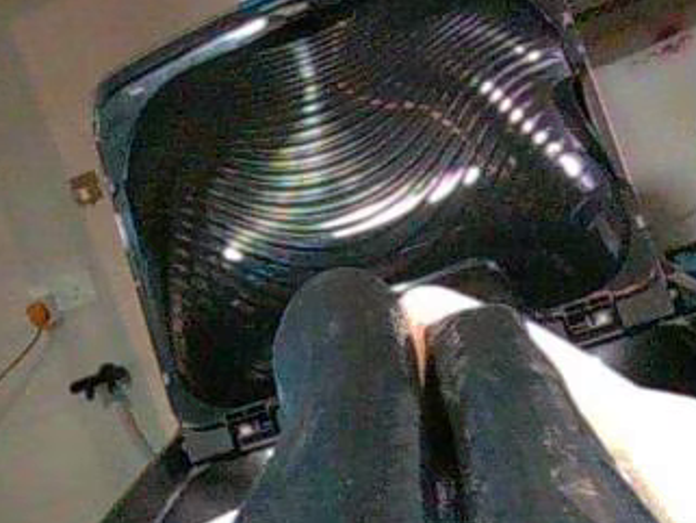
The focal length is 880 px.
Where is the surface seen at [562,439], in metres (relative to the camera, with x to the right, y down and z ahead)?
(0.017, 0.014, 0.068)

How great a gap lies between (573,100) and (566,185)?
0.265 feet

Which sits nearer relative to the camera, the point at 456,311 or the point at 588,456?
the point at 588,456

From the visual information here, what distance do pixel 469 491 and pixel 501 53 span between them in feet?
2.589

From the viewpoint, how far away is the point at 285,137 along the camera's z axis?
33.63 inches

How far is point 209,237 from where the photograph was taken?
861 millimetres

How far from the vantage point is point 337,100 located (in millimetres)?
845

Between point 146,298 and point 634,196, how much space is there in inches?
19.00

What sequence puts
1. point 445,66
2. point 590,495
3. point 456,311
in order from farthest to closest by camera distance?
point 445,66
point 456,311
point 590,495

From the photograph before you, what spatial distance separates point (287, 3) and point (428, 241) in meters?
0.272

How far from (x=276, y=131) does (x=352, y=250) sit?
0.466 ft

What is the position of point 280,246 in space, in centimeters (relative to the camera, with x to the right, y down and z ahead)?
(-6.4, -1.4, 83.8)

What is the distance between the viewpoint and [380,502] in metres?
0.062

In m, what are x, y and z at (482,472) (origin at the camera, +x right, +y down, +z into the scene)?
(0.010, 0.016, 0.066)

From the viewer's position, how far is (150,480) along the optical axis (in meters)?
0.825

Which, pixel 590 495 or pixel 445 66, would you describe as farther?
pixel 445 66

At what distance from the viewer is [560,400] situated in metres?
0.073

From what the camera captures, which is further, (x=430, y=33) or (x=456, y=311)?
(x=430, y=33)

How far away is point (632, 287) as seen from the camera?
0.764 metres

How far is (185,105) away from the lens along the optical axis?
2.925ft

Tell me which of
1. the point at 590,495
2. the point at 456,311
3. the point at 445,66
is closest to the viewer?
the point at 590,495

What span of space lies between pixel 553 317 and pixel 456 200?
13.9 cm

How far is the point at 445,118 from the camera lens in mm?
819
